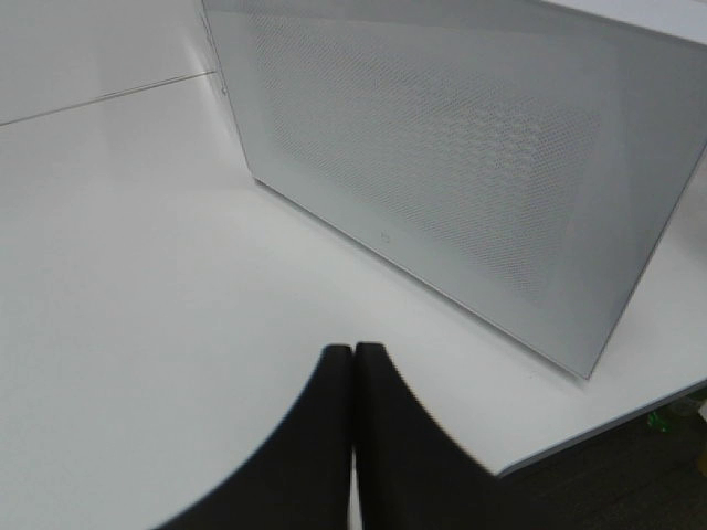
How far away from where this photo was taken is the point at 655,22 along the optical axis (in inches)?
8.07

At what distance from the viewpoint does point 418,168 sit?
1.146 feet

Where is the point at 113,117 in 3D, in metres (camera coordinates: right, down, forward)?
(-0.278, -0.144, 0.642)

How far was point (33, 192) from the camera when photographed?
1.844 ft

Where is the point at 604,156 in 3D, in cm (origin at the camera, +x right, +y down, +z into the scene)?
(11.4, -3.8, 24.8)

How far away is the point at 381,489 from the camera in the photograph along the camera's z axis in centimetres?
6.8

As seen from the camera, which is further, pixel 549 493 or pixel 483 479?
pixel 549 493

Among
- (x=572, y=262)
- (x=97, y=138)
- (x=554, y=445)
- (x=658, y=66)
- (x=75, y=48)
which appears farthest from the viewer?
(x=75, y=48)

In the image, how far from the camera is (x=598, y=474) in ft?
3.704

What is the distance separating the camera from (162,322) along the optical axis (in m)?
0.439

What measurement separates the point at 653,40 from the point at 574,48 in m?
0.031

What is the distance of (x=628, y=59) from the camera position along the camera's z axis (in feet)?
0.705

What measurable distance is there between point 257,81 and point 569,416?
332 millimetres

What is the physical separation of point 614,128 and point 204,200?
394 mm

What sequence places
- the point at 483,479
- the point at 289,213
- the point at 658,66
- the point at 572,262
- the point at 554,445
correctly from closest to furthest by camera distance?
the point at 483,479
the point at 658,66
the point at 572,262
the point at 554,445
the point at 289,213

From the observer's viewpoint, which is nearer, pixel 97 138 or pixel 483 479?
pixel 483 479

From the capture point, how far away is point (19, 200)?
55.5 cm

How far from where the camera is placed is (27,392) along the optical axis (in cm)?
40.5

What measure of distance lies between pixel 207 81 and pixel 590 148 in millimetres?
540

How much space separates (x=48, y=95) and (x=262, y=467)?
2.411 ft

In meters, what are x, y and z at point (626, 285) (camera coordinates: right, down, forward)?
(0.143, 0.023, 0.285)

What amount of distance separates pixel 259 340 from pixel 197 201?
0.181 m

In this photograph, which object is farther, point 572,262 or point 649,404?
point 649,404
